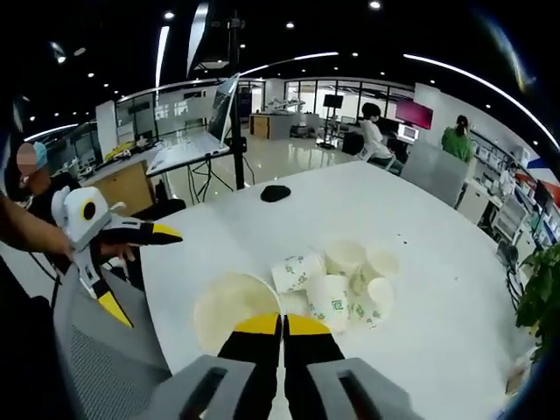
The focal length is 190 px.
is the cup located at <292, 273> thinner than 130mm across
Yes
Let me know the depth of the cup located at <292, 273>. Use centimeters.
29cm
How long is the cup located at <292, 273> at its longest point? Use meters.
0.08m
